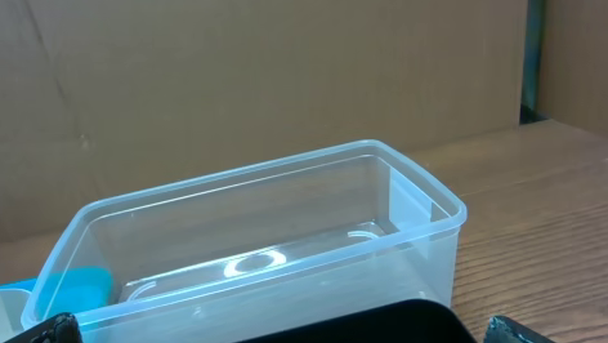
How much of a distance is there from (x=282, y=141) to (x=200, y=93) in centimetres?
13.7

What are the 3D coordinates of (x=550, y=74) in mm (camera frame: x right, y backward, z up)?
(383, -675, 151)

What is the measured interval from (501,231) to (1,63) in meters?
0.613

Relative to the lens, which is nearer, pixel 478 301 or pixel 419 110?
pixel 478 301

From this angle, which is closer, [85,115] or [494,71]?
[85,115]

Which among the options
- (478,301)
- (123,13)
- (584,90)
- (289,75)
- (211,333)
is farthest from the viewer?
(584,90)

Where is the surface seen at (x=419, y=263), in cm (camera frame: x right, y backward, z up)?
(8.3, -30.5, -6.7)

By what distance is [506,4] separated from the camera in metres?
0.616

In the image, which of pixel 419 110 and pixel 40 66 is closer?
pixel 40 66

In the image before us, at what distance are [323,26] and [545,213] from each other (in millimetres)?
351

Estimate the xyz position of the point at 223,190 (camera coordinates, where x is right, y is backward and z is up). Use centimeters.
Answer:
(-8.4, -42.9, -2.0)

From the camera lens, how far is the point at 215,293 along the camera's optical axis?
264 mm

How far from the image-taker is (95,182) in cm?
58.2

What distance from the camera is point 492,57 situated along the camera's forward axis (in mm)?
642

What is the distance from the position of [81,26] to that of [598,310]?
601 millimetres

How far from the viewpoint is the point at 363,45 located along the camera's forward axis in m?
0.590

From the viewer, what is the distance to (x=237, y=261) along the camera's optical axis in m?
0.453

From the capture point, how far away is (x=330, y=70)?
1.947 feet

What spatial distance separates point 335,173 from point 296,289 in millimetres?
186

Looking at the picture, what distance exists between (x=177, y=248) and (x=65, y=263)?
0.128 meters

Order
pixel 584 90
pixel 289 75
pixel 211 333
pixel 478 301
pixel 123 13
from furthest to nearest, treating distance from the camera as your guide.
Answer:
pixel 584 90 > pixel 289 75 > pixel 123 13 > pixel 478 301 > pixel 211 333

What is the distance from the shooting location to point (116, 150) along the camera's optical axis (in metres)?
0.570

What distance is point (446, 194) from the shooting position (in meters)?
0.328
